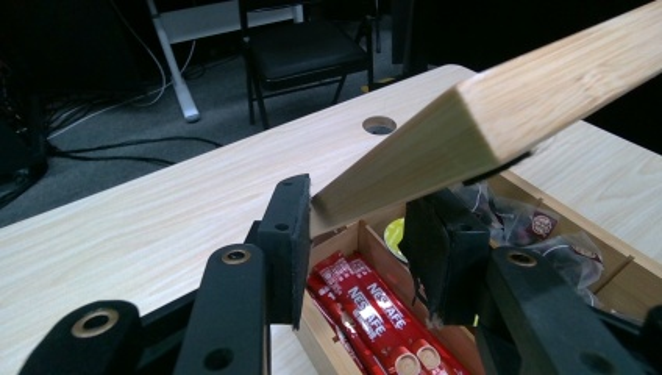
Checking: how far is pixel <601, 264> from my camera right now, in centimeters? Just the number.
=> 24.7
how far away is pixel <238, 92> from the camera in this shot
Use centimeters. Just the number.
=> 185.5
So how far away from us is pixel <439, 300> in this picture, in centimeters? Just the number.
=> 7.9
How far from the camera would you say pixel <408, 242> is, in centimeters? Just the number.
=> 10.0
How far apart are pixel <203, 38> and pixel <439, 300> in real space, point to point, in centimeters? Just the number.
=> 240.1
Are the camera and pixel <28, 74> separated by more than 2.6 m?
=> no
